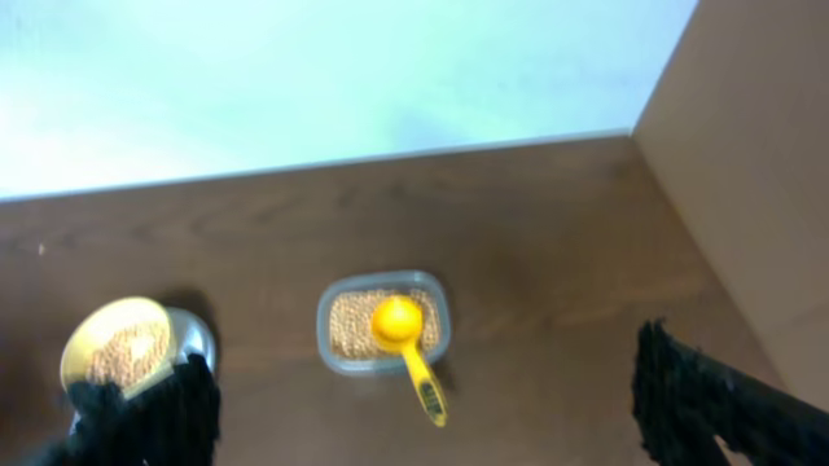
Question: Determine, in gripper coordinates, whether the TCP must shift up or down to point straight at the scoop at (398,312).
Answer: Move down.

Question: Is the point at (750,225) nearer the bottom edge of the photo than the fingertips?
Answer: No.

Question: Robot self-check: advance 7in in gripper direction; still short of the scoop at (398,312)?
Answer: yes

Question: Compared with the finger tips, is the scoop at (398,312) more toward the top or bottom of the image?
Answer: The scoop at (398,312) is closer to the top edge than the finger tips.

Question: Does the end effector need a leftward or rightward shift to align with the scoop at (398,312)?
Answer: Hmm, left.

